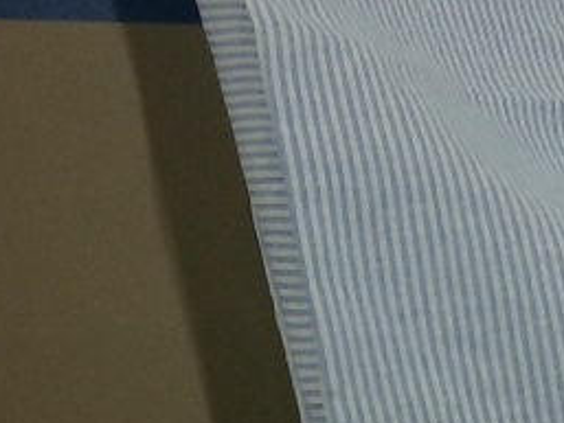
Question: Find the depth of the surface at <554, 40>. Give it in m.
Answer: 0.241 metres

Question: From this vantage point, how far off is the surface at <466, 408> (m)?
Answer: 0.183 metres

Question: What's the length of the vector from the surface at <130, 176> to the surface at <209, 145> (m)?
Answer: 0.019 metres

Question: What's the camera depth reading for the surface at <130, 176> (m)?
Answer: 0.218 metres

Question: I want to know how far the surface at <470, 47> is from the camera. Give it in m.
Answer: 0.233 metres

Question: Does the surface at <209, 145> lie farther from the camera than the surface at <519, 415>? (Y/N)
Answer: Y

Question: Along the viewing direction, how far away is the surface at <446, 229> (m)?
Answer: 0.195 metres

